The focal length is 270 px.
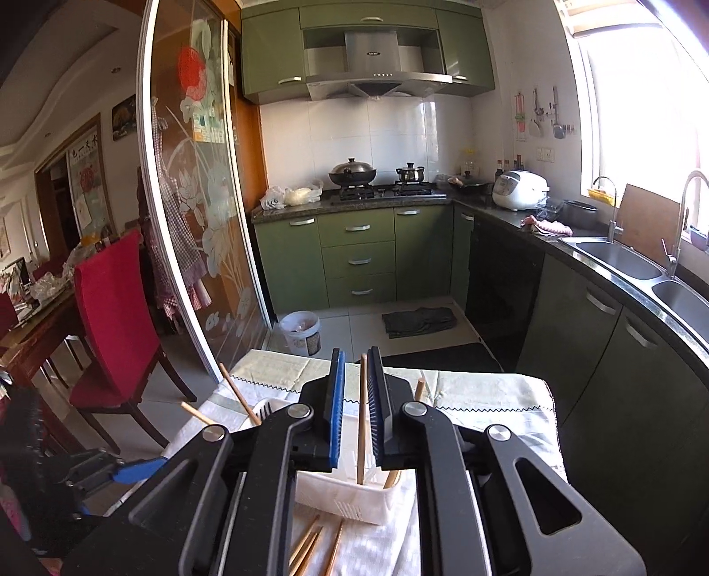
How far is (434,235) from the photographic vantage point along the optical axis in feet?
5.540

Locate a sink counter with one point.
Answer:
[621,262]

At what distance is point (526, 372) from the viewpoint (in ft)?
3.259

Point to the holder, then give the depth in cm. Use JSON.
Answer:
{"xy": [350, 496], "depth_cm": 17.7}

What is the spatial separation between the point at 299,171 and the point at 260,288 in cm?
95.9

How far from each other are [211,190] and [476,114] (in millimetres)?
2045

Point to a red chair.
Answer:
(115, 319)

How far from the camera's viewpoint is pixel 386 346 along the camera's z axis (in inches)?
64.80

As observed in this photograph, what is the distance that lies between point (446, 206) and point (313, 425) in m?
1.741

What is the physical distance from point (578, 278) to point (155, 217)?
1.341 metres

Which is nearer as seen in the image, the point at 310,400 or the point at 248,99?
the point at 310,400

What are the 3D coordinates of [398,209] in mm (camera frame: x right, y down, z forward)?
(283, -508, 1604)

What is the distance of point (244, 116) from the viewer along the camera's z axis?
58.39 inches

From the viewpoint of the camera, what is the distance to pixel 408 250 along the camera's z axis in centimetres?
173.7

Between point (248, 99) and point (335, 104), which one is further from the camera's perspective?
point (335, 104)

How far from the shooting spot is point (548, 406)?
0.334 metres

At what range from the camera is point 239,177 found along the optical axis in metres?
1.390

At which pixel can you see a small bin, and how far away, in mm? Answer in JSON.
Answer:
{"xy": [304, 332], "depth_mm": 1508}

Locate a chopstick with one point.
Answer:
(362, 421)

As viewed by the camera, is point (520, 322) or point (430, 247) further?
point (430, 247)

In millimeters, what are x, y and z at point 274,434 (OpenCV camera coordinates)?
(-21, 38, 64)

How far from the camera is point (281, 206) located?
5.689 feet

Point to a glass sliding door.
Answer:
(191, 231)
